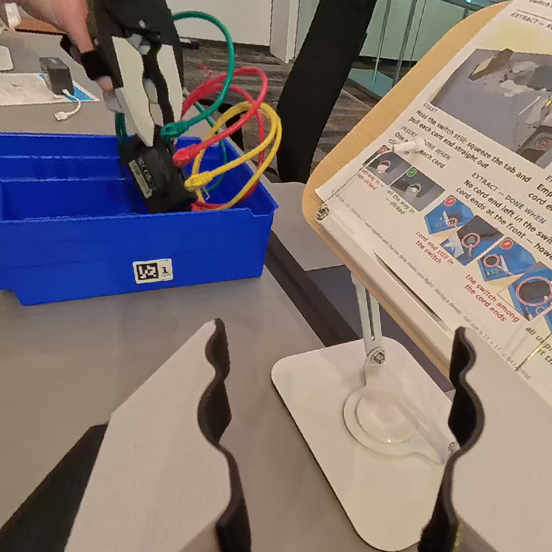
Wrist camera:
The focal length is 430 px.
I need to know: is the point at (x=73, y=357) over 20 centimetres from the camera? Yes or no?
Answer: yes
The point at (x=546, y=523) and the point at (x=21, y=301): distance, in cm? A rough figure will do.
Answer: Around 53 centimetres.
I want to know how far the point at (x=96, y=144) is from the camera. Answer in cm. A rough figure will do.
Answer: Its depth is about 64 centimetres.
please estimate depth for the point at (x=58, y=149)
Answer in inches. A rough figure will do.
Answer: 25 inches or so.
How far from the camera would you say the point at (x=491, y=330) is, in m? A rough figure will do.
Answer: Looks like 0.23 metres.
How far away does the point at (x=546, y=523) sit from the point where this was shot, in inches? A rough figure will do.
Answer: 2 inches, roughly.
